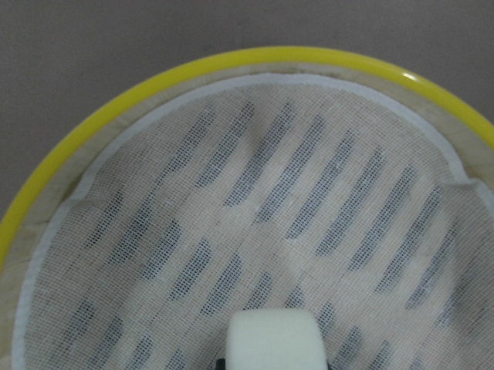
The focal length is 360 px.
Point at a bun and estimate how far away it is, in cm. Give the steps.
Position in the image: (274, 339)
Endpoints: (227, 339), (322, 339)
Size in the image = 322 - 227 = 95 px
Actual size ~ 3.4 cm
Distance from the camera = focal length * actual size / size in the image = 360 * 3.4 / 95 = 12.9 cm
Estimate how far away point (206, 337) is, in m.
0.167
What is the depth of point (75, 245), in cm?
16.0
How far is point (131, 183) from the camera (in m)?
0.167
